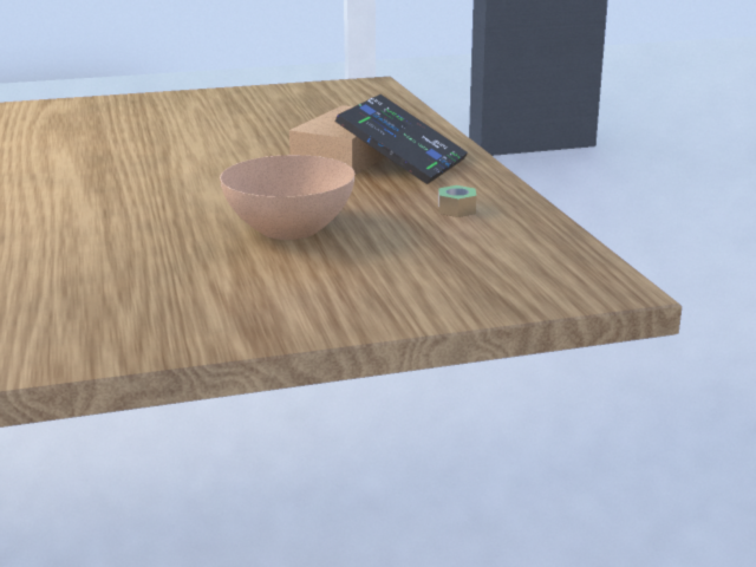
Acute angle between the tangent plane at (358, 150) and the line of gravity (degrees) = 0 deg
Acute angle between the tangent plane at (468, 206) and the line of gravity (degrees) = 0 deg
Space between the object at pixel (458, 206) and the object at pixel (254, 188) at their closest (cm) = 9.7 centimetres
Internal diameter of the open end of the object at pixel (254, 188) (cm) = 13.0 centimetres
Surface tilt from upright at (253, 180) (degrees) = 25 deg
